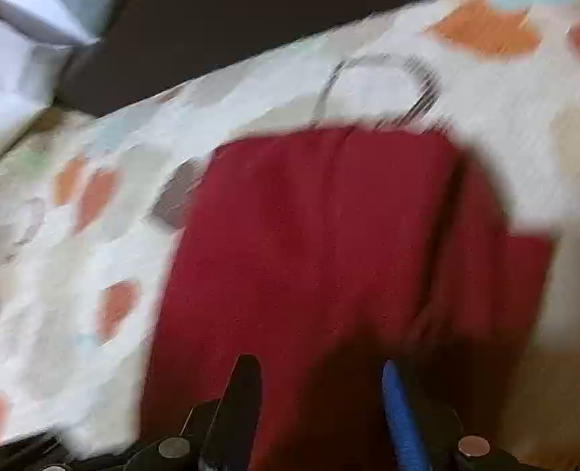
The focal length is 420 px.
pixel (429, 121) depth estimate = 27 cm.
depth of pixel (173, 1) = 45 cm.
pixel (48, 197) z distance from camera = 56 cm.
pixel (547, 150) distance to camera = 22 cm.
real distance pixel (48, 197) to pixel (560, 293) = 64 cm.
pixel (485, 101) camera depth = 26 cm.
